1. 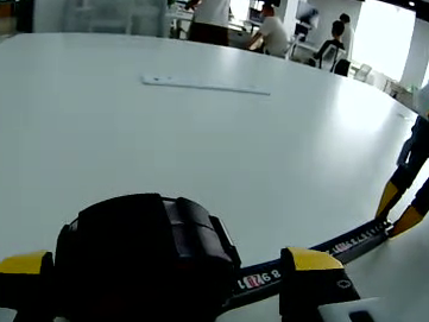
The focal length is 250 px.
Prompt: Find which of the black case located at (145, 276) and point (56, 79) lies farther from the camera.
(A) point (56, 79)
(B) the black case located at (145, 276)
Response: A

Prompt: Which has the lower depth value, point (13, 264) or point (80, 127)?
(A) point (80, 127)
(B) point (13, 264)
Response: B

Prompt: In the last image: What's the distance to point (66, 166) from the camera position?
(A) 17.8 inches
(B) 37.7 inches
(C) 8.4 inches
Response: C

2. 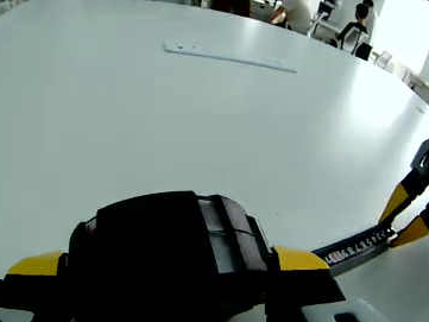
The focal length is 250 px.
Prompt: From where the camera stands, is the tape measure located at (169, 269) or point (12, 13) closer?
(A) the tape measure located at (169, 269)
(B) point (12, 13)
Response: A

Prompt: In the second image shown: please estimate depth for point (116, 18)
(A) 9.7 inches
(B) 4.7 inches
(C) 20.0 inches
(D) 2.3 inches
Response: C

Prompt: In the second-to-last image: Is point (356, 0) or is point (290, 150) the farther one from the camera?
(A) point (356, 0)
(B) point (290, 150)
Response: A

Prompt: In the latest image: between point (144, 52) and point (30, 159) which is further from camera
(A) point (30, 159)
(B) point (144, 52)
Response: B

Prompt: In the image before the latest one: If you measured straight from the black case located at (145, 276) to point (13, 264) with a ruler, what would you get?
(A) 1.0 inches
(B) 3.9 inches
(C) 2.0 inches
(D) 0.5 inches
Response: C

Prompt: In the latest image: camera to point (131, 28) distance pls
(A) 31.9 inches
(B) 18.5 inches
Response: B

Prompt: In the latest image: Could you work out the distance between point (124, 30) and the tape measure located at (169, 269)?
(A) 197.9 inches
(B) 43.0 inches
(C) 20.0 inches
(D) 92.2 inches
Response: C

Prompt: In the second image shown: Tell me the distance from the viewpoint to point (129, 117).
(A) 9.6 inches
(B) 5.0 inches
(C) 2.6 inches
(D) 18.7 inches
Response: A

